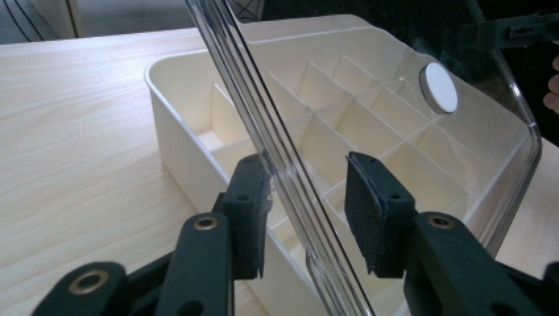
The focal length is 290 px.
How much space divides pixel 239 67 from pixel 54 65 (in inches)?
10.90

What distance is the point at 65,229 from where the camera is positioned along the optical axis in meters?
0.17

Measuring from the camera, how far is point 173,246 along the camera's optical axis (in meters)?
0.18

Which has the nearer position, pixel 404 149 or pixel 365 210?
pixel 365 210

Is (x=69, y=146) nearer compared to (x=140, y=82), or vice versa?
(x=69, y=146)

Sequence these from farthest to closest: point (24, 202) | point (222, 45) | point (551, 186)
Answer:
point (551, 186) > point (24, 202) > point (222, 45)

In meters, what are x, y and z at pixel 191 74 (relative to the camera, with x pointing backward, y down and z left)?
(-0.209, -0.061, 0.063)

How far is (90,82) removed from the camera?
0.854ft

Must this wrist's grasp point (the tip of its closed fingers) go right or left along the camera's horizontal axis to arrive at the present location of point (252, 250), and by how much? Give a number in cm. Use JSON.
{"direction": "left", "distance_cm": 1.8}

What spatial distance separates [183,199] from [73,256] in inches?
2.83

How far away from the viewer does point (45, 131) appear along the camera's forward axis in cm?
21.5

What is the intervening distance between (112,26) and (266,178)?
1.74 metres

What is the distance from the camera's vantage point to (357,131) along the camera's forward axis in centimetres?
27.3

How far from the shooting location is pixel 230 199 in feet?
0.24

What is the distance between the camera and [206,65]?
214 millimetres

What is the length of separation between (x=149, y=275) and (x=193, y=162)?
0.356ft

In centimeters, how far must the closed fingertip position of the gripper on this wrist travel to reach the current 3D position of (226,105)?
13.2

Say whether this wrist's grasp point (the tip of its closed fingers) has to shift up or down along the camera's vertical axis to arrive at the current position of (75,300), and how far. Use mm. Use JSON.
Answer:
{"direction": "down", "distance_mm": 18}

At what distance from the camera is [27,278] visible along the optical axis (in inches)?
6.02

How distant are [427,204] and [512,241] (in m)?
0.11

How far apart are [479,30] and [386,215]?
0.26 meters

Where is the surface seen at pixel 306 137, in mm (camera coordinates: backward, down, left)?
(-250, -17, -25)

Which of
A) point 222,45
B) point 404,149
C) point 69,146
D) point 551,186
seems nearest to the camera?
point 222,45

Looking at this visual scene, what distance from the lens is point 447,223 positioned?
0.07 m

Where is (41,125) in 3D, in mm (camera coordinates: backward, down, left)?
(-217, -24, 182)

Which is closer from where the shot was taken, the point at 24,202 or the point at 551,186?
the point at 24,202

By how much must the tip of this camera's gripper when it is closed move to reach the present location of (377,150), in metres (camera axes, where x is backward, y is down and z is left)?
(-0.152, -0.013, -0.082)
